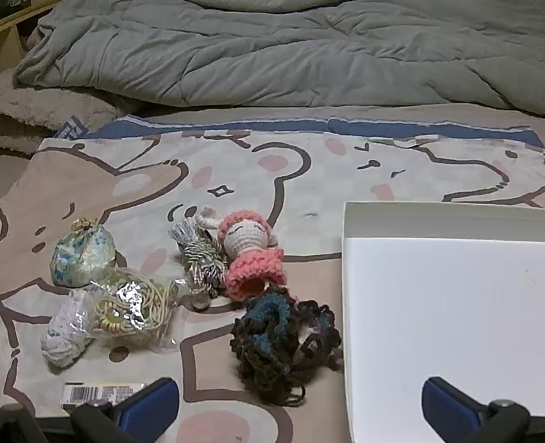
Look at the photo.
- How far is the scrunchie seen at (285, 346) to the doll seen at (251, 257)? [mm] Format: JSON
- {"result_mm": 104}
- Let me check the distance from the surface at (183, 297) to the surface at (93, 415). [mm] Format: JSON
- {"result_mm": 332}
- In this image, which is closer: the surface at (93, 415) or the box seen at (452, 218)? Format: JSON
- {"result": "surface at (93, 415)"}
- Distance from camera to the surface at (138, 237): does it exceed 700 millimetres? Format: JSON
- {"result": false}
- dist the box seen at (452, 218) to the surface at (206, 247)? [mm] Format: JSON
- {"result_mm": 279}
- Which of these is closer to the viewer: the scrunchie seen at (285, 346) or the doll seen at (251, 257)? Format: JSON
- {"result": "scrunchie"}
